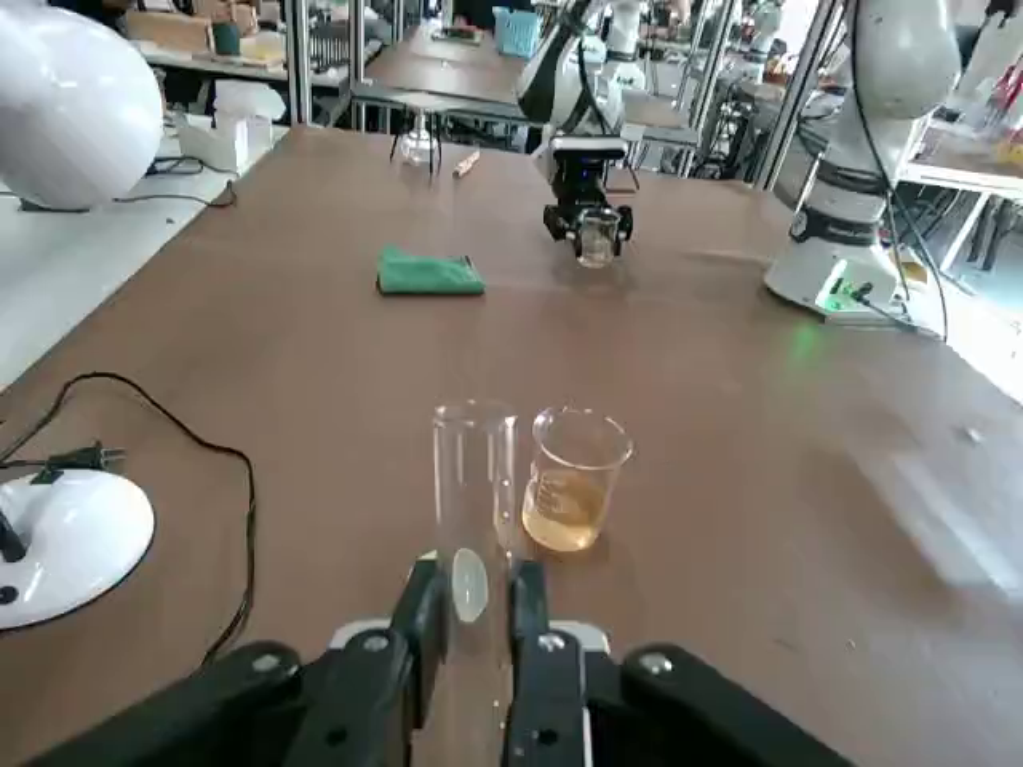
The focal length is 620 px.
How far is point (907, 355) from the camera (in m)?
0.908
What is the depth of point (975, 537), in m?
0.596
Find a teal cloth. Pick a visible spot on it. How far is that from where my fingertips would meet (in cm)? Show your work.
Where the fingertips would meet: at (481, 593), depth ≈ 15.6 cm
Teal cloth: at (403, 272), depth ≈ 86.7 cm
Ahead = object depth - fingertip depth = 86.7 - 15.6 = 71.1 cm
Right of the fingertips ≈ -14.6 cm
Down from the fingertips ≈ -21.8 cm
Total distance = sqrt(ahead^2 + right^2 + down^2) = sqrt(71.1^2 + (-14.6)^2 + (-21.8)^2) = 75.8 cm
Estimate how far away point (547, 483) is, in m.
0.479
